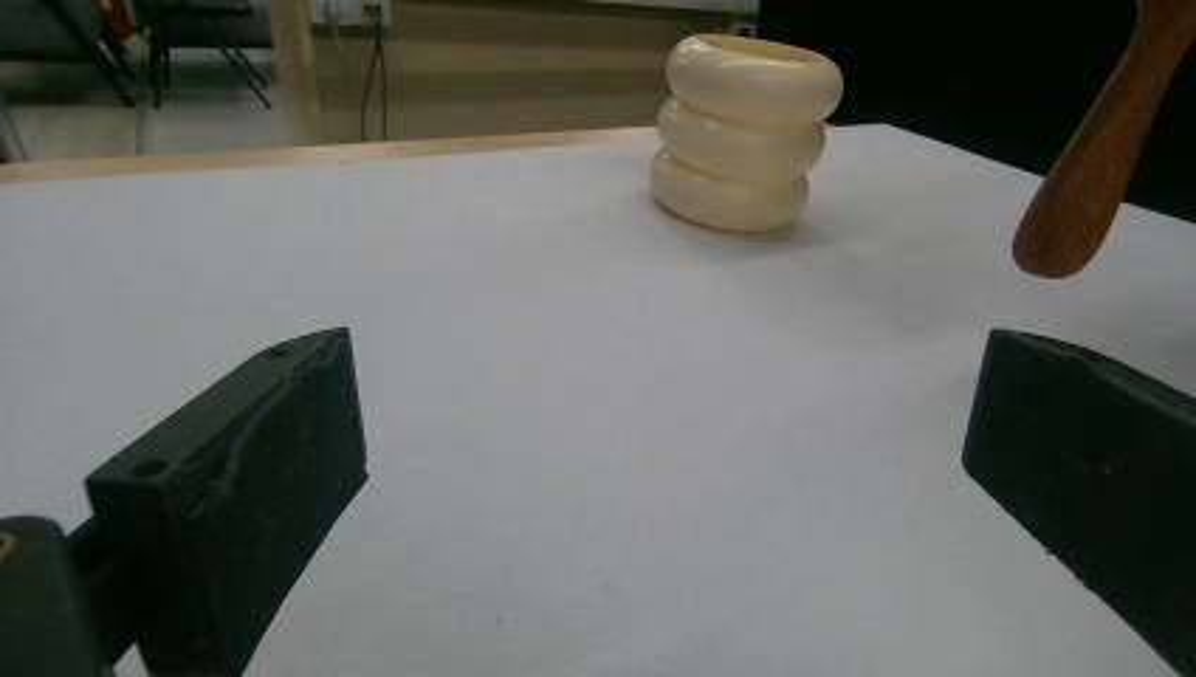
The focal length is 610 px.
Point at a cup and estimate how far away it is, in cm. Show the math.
Location: (746, 133)
Opposite edges: (657, 120), (821, 148)
Size in the image = √((821 − 657)² + (148 − 120)²) = 166 px
Actual size ≈ 9.8 cm
Distance from the camera = focal length × actual size ÷ size in the image = 610 × 9.8 ÷ 166 = 36.0 cm
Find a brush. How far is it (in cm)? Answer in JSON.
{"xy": [1093, 156], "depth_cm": 23.4}
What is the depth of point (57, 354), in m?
0.216
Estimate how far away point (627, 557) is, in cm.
17.6
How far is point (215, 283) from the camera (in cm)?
26.6
